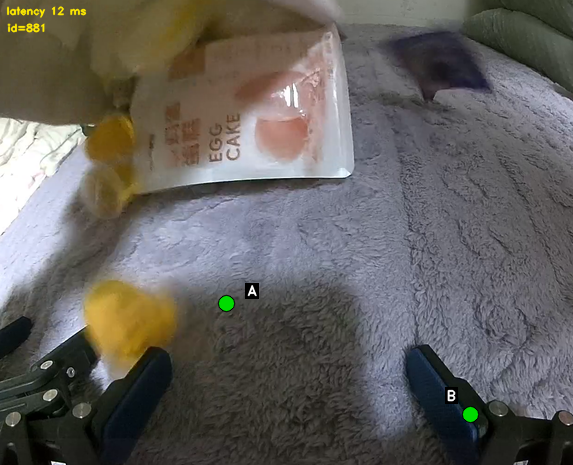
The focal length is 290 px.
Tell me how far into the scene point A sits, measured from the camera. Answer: ~126 mm
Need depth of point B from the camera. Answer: ~55 mm
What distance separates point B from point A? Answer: ~108 mm
